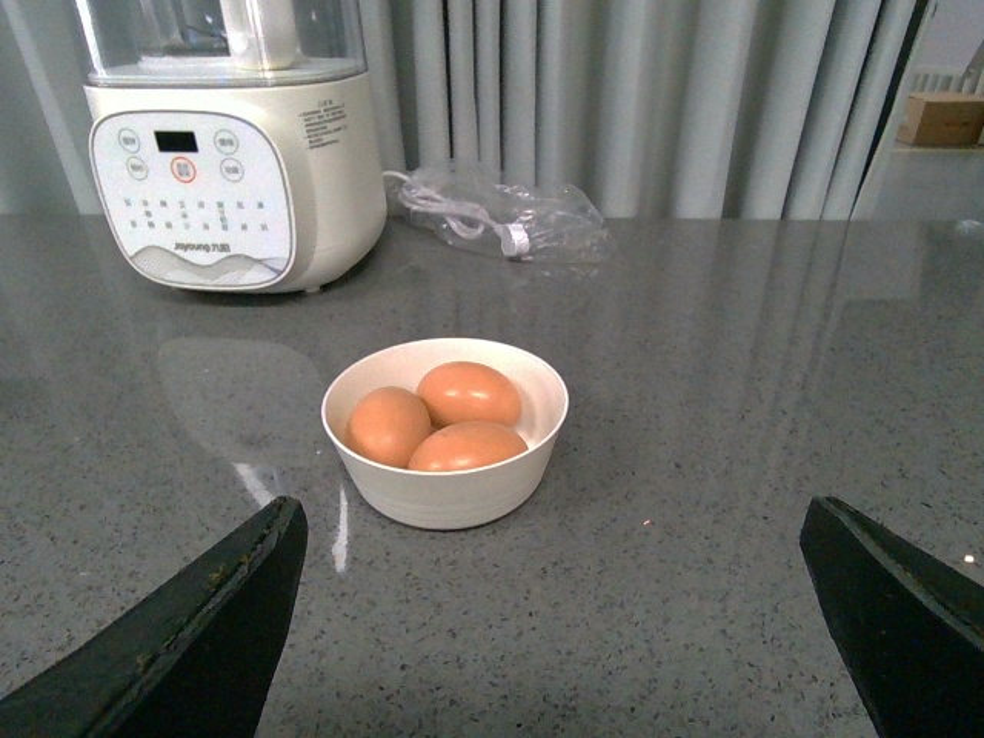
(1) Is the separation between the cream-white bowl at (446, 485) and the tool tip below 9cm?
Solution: no
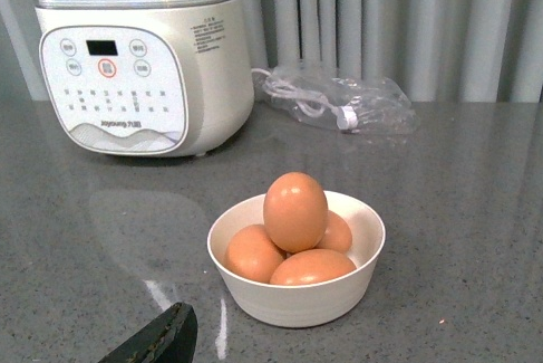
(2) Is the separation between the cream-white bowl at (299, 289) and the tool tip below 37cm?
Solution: yes
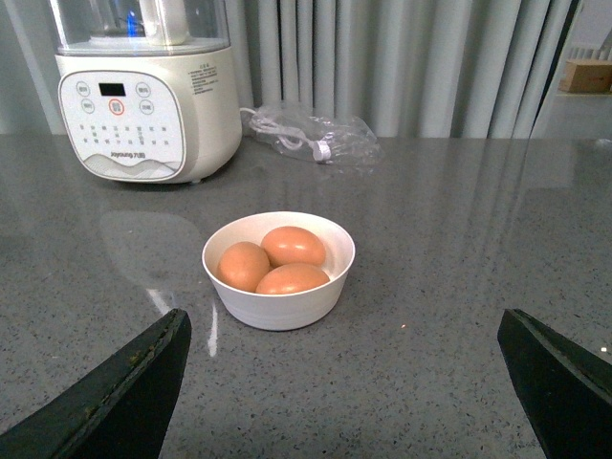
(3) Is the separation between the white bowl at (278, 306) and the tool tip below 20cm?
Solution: yes
